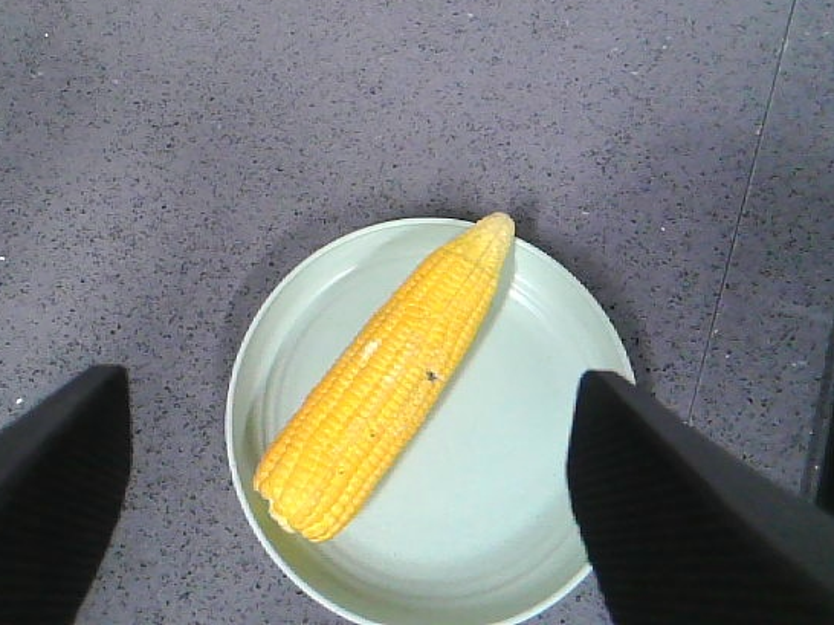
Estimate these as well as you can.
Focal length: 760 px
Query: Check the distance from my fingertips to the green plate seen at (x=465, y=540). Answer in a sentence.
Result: The distance separating the green plate seen at (x=465, y=540) from the fingertips is 0.264 m.
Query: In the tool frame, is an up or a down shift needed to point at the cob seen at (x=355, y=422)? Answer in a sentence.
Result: To aim directly at the cob seen at (x=355, y=422), the end effector must shift, in its own frame, down.
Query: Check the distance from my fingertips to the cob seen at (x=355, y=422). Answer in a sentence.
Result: The distance separating the cob seen at (x=355, y=422) from the fingertips is 0.224 m.
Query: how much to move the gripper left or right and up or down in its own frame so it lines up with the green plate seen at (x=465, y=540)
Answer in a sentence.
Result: To line the gripper up with the green plate seen at (x=465, y=540) in its own frame, it should move 0.051 m right and 0.189 m down.
